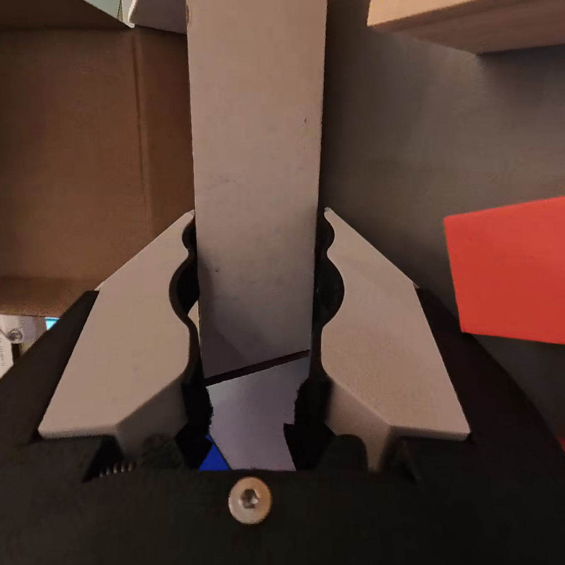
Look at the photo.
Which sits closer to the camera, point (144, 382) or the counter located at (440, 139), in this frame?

Point (144, 382), by the look of it.

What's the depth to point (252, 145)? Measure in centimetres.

Roughly 12 centimetres.

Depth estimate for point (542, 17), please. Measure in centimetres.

Its depth is about 6 centimetres.

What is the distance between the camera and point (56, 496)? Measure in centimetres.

Roughly 6 centimetres from the viewpoint.

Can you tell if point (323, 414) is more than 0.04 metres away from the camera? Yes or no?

Yes

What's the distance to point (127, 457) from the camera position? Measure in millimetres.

The camera is 68 millimetres from point (127, 457).

